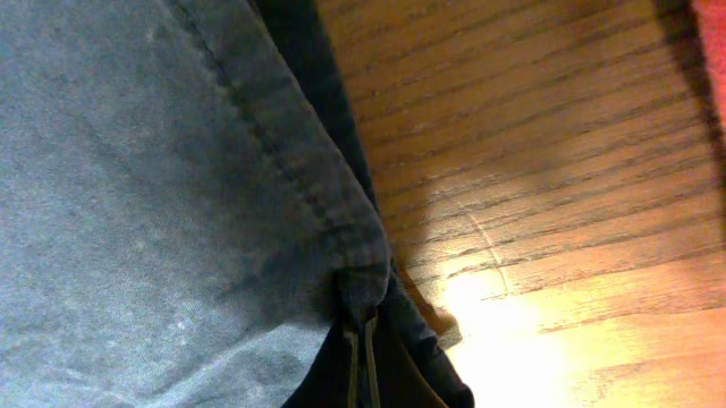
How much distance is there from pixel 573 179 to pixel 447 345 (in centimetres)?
5.4

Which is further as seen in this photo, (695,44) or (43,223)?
(43,223)

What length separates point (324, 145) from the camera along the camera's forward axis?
0.266ft

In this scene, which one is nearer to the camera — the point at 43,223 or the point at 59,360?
the point at 43,223

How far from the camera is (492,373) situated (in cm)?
10.3

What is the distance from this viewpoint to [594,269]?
0.284ft

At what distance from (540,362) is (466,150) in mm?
64

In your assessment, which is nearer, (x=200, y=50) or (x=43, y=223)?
(x=200, y=50)

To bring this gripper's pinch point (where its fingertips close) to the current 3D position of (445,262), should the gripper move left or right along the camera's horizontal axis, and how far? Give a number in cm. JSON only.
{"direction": "right", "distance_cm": 2.1}

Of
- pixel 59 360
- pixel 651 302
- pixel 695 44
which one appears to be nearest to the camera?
pixel 695 44

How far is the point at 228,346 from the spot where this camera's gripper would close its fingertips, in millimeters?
40

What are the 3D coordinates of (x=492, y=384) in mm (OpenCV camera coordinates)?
(38, 52, 104)

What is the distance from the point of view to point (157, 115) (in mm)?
82

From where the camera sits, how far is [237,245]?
94 millimetres

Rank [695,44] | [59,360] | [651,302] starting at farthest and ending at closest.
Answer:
[59,360] → [651,302] → [695,44]

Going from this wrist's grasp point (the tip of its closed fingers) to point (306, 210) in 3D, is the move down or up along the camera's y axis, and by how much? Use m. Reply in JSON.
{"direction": "up", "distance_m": 0.033}

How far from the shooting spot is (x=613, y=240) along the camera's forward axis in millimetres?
83

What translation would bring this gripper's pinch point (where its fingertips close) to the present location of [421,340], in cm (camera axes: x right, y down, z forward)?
(1.7, 0.2, 0.3)

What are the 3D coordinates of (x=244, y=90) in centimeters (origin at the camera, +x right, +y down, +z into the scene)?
(-2.5, -2.4, 7.9)

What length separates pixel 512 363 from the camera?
10.1 centimetres

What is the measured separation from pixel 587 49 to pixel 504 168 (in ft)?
0.087

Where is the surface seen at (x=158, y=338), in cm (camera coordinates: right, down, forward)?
(-6.0, 4.1, 10.9)

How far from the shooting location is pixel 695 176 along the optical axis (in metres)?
0.076

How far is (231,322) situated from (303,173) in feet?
0.164

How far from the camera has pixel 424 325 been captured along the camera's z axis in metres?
0.097

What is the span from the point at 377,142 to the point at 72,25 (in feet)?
0.222
